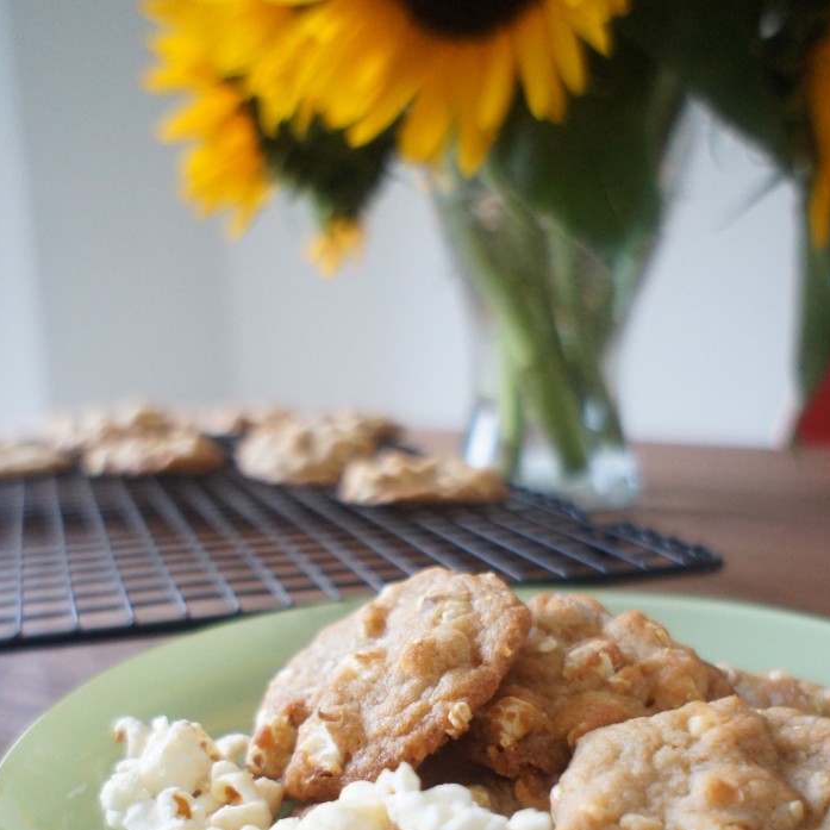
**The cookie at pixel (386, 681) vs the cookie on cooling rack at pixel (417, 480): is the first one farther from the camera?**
No.

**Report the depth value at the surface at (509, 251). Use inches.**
Around 26.0 inches.

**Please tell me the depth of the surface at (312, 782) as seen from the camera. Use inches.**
Around 14.5 inches.

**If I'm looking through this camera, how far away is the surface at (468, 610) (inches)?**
Around 15.6 inches.

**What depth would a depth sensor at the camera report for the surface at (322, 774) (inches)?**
Around 14.5 inches.

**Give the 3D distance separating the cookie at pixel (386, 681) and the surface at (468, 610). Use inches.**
Around 1.2 inches.

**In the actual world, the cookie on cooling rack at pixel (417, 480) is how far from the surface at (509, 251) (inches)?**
Around 4.1 inches.

